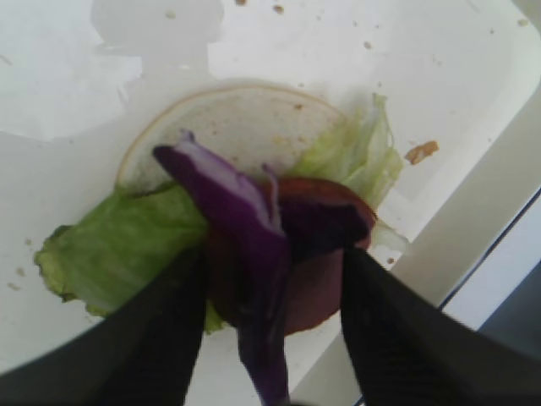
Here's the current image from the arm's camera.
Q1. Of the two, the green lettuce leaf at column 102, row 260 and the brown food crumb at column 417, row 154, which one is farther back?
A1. brown food crumb

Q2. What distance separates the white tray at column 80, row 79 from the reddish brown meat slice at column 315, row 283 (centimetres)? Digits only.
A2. 9.5

